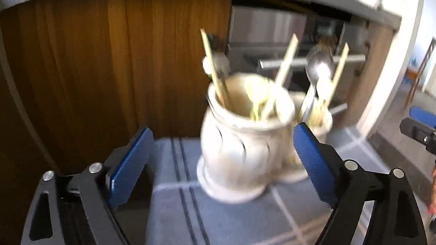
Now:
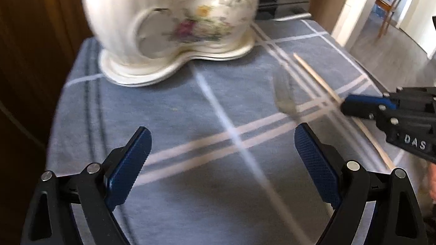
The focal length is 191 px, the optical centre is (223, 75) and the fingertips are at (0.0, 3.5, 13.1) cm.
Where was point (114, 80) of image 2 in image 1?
[213, 195]
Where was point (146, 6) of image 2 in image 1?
[265, 169]
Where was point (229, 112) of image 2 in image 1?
[295, 216]
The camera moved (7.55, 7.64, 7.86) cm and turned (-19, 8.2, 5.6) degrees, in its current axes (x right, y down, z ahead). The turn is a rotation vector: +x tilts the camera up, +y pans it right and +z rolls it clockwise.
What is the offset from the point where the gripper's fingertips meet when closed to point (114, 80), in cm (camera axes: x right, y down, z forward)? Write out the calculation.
Same point in image 1: (213, 195)
Lens distortion: too large to triangulate
Depth by eye ~ 16.3 cm
Right of the camera ~ -10.5 cm
Down from the camera ~ 0.5 cm
From the fingertips = (right, down, depth) - fingertips = (-10.5, 0.5, 16.3) - (0.0, 3.5, 13.1) = (-10.5, -3.0, 3.2) cm
Would the fingertips close on that exact spot? no
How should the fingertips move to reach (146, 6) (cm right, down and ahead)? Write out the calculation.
Same point in image 1: (265, 169)
Lens distortion: too large to triangulate
Depth by eye ~ 12.1 cm
Right of the camera ~ -5.4 cm
Down from the camera ~ -4.8 cm
From the fingertips = (right, down, depth) - fingertips = (-5.4, -4.8, 12.1) - (0.0, 3.5, 13.1) = (-5.4, -8.3, -1.0) cm
Would the fingertips close on that exact spot? no
